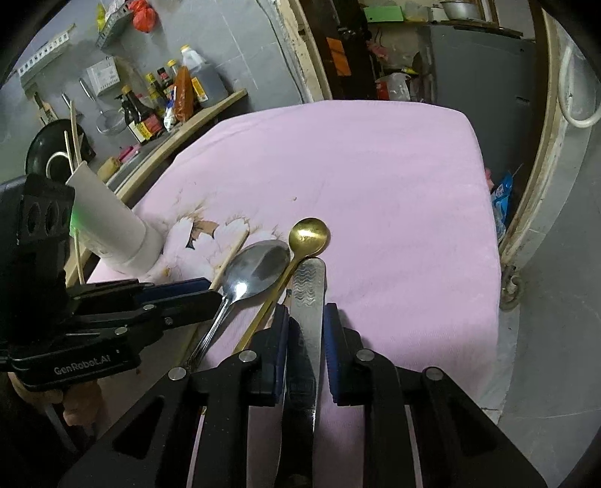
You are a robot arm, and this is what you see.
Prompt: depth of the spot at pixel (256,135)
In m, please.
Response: 0.285 metres.

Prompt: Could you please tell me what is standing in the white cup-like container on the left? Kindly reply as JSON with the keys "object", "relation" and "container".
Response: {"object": "thin sticks", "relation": "in", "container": "white cup-like container"}

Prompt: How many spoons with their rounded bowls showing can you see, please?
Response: Two spoons.

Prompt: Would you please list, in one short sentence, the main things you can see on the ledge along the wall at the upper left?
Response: There are several bottles, including a large clear one and some dark ones, and an orange-brown packet.

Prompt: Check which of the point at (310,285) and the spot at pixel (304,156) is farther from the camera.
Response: The spot at pixel (304,156).

